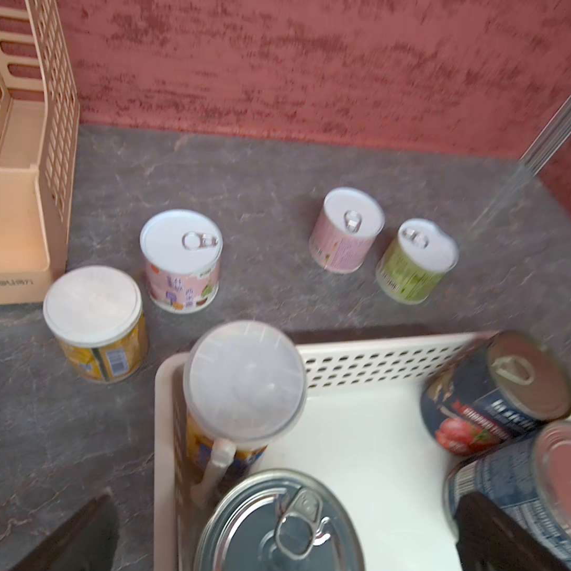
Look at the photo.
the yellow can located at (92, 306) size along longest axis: 3.6 inches
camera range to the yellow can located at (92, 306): 10.4 inches
